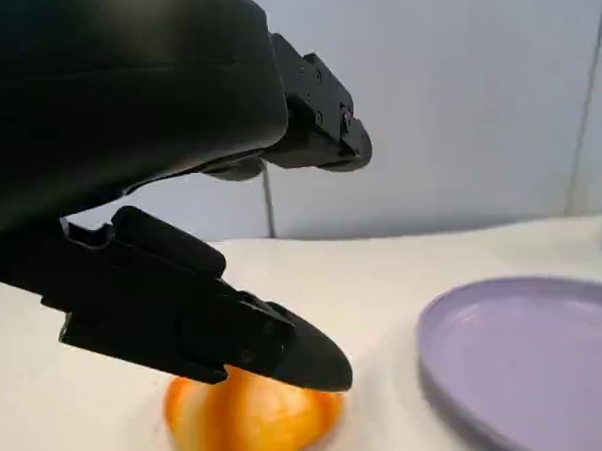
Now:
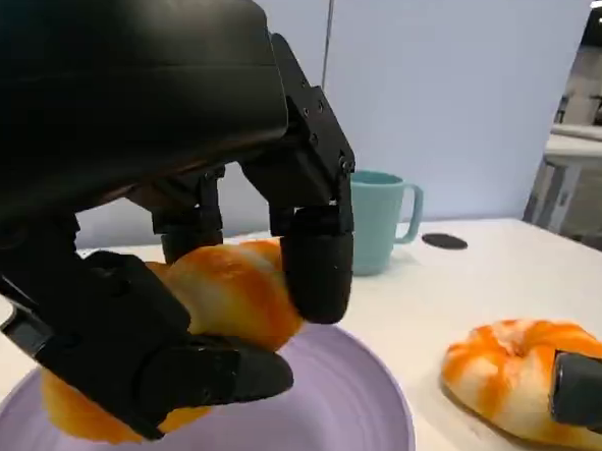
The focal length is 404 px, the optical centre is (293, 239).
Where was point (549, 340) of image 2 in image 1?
out of view
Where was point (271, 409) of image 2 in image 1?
out of view
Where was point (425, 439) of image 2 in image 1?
out of view
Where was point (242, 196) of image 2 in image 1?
[505, 190]
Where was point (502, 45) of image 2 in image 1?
out of view
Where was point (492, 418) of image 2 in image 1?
out of view
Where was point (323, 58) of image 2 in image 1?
[599, 43]
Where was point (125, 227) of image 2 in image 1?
[398, 223]
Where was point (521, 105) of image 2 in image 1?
out of view
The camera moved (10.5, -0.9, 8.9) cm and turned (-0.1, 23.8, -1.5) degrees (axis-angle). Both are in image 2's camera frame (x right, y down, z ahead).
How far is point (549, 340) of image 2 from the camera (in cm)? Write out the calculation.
Same point in image 1: out of view, so can't triangulate
Estimated depth ~ 24.4 cm
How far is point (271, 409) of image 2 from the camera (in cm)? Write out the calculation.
Same point in image 1: out of view, so can't triangulate
Estimated depth ~ 22.4 cm
